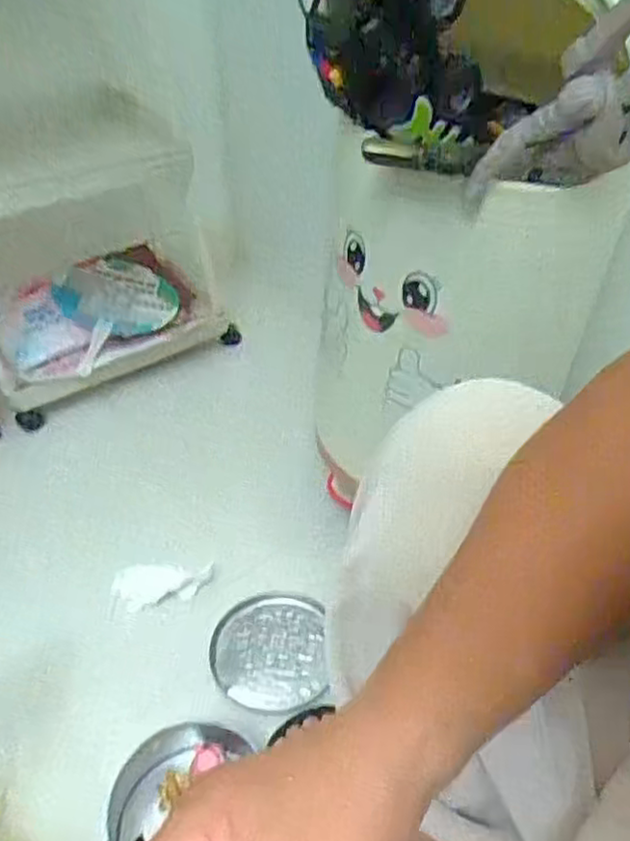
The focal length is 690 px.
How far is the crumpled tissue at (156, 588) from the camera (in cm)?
75.7
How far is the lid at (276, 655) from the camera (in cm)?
72.7
